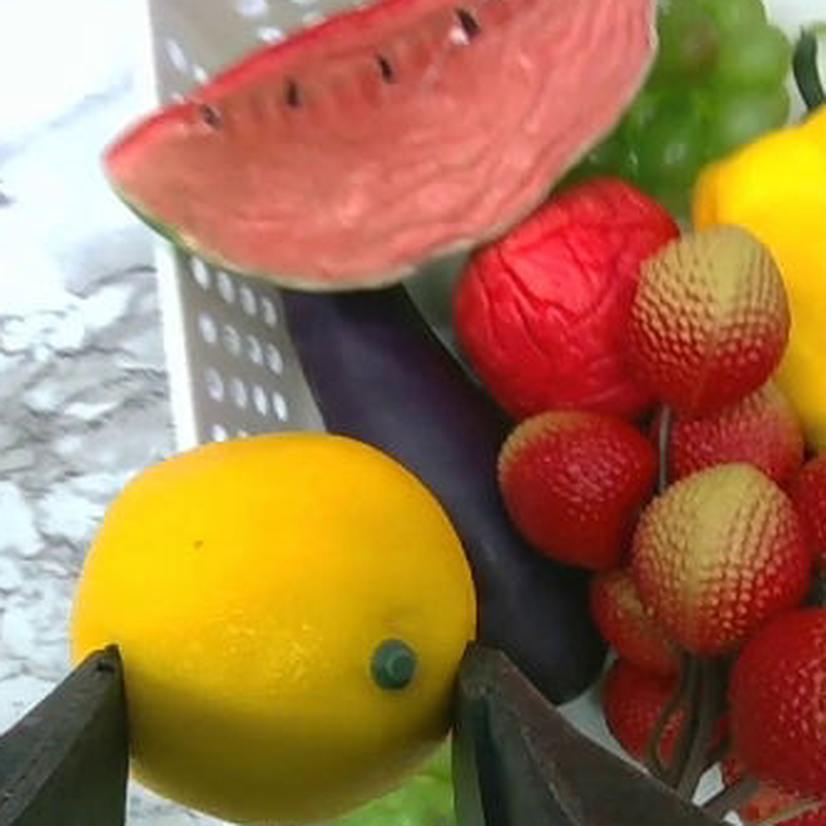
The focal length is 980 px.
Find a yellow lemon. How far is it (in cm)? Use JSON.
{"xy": [256, 579], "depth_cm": 13.1}
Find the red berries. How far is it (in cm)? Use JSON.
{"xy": [790, 564], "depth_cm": 19.4}
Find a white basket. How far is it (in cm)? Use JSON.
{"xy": [199, 318], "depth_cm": 25.0}
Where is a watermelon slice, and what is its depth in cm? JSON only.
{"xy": [393, 107], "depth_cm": 22.2}
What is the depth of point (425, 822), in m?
0.238
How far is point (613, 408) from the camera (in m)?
0.242
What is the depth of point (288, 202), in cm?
22.6
